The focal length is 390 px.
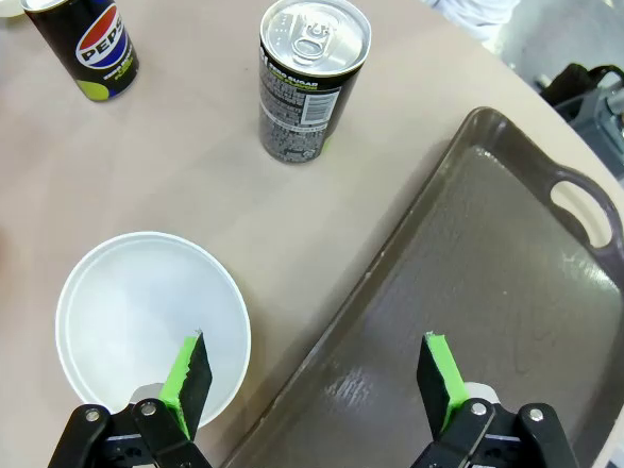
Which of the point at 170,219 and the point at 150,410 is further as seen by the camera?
the point at 170,219

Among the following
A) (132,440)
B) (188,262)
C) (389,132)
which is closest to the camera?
(132,440)

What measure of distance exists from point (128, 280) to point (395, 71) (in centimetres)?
25.5

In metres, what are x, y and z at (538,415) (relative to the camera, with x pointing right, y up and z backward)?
(0.063, -0.050, -0.085)

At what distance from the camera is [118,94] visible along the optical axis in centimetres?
25.6

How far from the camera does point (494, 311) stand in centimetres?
26.4

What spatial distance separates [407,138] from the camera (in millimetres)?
278

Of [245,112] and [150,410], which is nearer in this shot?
[150,410]

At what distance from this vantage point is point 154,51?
0.871 feet

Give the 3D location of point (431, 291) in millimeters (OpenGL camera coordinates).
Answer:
(84, -41, -260)

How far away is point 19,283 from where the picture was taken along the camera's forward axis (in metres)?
0.223

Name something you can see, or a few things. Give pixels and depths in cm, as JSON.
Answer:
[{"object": "Pepsi can", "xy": [81, 27], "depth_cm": 17.0}]

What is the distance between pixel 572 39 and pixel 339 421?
5.436ft

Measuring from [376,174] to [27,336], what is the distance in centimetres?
28.2

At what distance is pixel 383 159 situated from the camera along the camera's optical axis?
0.273 meters

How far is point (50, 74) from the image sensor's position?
0.251m

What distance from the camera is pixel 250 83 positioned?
0.270 m

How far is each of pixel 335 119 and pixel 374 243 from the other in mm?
92
